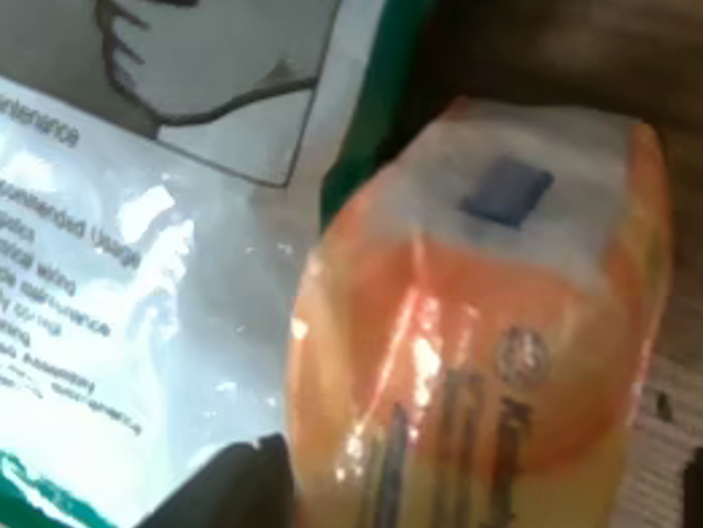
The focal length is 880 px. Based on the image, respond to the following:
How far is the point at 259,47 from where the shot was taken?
0.096 m

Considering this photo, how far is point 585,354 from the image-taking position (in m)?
0.072

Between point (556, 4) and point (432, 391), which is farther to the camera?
point (556, 4)

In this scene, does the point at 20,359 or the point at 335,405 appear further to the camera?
the point at 20,359

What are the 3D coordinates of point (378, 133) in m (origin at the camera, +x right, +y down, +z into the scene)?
(0.003, -0.015, 0.097)

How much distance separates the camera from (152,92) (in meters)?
0.104

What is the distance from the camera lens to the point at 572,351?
0.072 metres

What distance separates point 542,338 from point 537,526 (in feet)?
0.054

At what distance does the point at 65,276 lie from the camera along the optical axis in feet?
0.386

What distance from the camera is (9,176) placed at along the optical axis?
11.9cm

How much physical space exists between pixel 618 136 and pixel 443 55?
2.7cm

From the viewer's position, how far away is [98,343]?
4.69 inches

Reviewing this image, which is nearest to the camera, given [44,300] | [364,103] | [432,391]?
[432,391]

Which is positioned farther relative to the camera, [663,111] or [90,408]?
[90,408]

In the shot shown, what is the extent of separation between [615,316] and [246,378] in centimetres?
5.2

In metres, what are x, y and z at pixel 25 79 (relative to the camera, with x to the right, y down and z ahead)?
(-0.040, -0.023, 0.113)

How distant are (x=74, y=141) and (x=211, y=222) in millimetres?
22

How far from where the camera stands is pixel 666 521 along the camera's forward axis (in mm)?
116

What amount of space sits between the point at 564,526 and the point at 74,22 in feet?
0.260

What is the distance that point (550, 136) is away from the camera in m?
0.088

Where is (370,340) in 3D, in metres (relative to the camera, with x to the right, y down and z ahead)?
(0.002, 0.006, 0.077)

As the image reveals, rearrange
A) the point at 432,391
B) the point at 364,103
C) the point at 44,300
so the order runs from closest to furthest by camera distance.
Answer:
the point at 432,391 < the point at 364,103 < the point at 44,300

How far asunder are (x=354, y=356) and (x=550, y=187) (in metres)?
0.024
